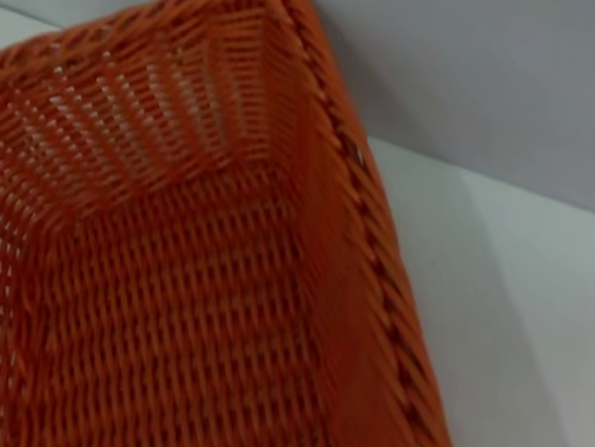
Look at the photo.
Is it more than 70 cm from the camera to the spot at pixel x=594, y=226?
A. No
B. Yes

A

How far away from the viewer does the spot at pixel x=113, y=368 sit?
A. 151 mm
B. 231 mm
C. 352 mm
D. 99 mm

C

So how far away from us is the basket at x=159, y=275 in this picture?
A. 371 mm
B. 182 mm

A

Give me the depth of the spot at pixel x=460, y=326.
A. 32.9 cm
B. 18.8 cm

A

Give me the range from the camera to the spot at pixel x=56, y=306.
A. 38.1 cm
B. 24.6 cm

A

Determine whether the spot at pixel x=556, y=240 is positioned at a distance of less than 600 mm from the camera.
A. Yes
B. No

A

